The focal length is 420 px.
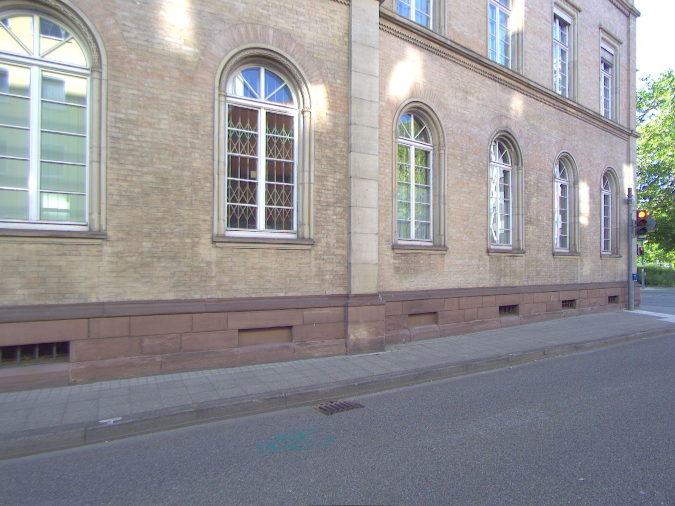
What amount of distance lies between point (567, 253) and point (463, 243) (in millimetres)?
4690

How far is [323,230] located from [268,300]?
141cm

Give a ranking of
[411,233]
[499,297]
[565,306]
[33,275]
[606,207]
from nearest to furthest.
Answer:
[33,275], [411,233], [499,297], [565,306], [606,207]

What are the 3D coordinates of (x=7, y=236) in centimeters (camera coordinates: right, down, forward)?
(-384, -19, 498)

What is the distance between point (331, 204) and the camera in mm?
6867

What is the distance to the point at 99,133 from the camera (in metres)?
5.43

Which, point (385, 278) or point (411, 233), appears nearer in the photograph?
point (385, 278)

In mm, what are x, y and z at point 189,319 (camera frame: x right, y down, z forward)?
(-2030, 877, 5786)

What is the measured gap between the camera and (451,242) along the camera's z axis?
8.90m

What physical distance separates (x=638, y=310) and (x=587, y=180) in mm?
4262

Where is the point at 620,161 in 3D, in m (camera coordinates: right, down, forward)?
(9.88, -3.06, 14.18)

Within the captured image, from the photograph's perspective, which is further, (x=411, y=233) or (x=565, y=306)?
(x=565, y=306)

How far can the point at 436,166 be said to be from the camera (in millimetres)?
8705

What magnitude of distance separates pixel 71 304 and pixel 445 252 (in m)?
6.62

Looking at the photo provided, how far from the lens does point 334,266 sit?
22.6 feet

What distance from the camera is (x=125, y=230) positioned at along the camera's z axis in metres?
5.55

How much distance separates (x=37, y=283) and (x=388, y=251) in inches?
210

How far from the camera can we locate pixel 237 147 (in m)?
6.66

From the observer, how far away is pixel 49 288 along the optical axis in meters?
5.18

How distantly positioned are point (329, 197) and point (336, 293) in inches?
60.2

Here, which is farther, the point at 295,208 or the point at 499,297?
the point at 499,297

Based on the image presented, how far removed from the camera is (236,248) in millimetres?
6188

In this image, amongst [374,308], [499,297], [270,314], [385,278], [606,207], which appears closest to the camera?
[270,314]
